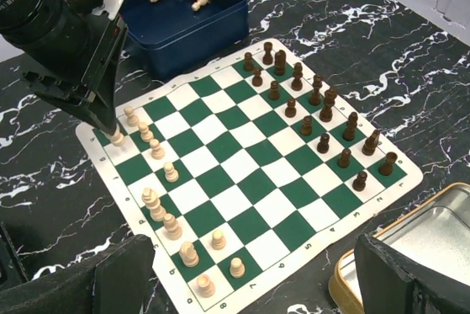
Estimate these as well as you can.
### Please report the distance between the fingertips and the blue tray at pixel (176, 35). Use centimetres.
44.0

### Forward distance along the gripper's axis, fingertips to the board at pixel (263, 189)? Use centimetres.
21.2

### side-to-side offset of the board from fingertips
Use centimetres.
right 0.2

